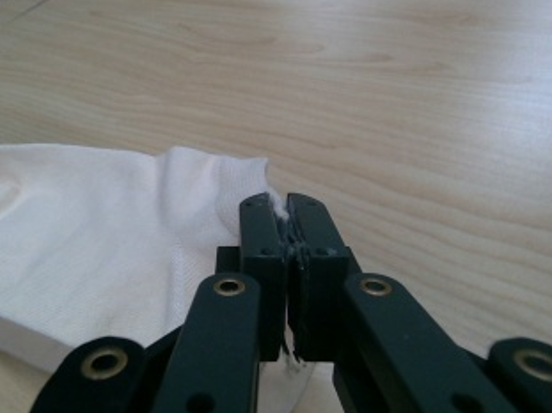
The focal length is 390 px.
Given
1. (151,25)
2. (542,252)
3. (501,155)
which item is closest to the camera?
(542,252)

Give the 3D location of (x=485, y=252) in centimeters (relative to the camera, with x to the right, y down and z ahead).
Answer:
(9.2, 2.0, 17.7)

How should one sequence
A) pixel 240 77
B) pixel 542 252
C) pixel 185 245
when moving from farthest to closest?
pixel 240 77
pixel 542 252
pixel 185 245

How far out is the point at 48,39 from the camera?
0.358 meters

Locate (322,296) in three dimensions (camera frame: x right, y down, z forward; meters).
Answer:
(0.009, 0.018, 0.077)

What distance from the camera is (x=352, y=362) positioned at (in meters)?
0.072

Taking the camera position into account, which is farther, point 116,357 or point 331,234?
point 331,234

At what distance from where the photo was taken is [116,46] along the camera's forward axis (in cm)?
33.1

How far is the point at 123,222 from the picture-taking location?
147 millimetres

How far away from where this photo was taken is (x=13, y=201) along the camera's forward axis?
6.62 inches

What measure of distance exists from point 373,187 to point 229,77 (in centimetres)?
14.3

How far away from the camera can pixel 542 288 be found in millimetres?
165

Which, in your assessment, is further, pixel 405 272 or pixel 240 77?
pixel 240 77

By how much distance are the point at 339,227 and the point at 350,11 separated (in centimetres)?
21.3

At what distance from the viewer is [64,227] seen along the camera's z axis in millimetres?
155

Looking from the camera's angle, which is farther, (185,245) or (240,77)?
(240,77)

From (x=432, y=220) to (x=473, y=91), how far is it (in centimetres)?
10.4

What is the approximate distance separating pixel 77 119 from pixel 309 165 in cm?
17.8

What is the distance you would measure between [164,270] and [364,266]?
0.093 m

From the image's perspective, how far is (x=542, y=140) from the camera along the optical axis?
21.3 cm

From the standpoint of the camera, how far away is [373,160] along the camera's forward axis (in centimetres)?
21.7

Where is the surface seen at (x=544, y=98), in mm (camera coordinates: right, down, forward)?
(153, -62, 231)

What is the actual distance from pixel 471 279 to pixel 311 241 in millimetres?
119
